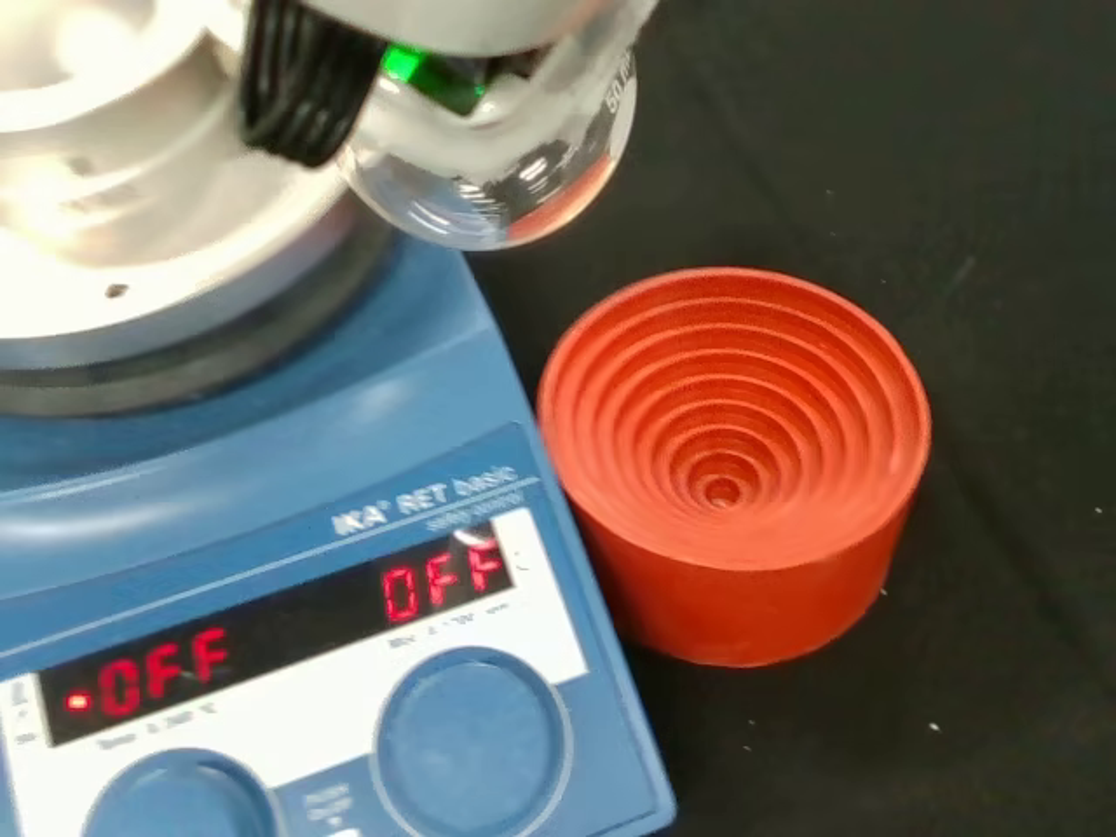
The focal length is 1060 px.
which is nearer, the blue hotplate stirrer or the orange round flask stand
the blue hotplate stirrer
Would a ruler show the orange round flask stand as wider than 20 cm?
no
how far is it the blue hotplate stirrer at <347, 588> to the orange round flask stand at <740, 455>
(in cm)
11.1 cm
